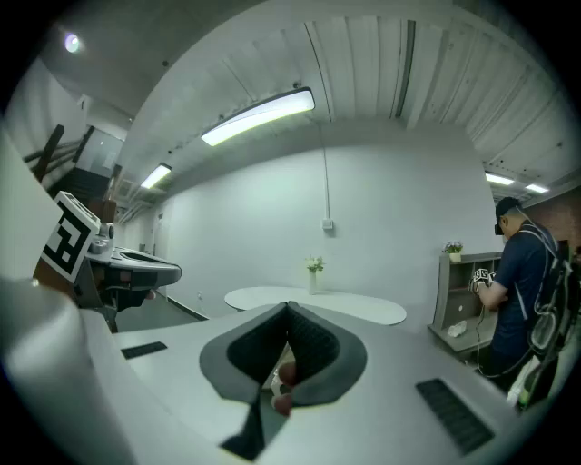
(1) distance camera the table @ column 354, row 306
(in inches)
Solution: 28.7 inches.
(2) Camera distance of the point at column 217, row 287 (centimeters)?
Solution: 154.4 centimeters.
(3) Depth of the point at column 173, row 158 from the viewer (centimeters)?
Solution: 167.4 centimeters.
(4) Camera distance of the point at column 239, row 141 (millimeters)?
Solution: 1583 millimeters.
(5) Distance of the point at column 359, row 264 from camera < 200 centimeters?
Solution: Yes.
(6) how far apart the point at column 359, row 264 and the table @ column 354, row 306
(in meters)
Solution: 0.412 meters.
